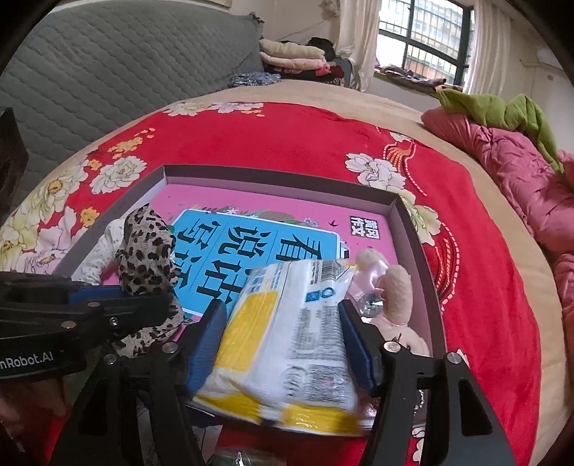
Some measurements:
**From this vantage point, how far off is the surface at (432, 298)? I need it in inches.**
5.1

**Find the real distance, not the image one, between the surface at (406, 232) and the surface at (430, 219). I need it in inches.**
3.4

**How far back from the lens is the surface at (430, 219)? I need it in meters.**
0.239

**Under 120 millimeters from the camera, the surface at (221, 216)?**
no

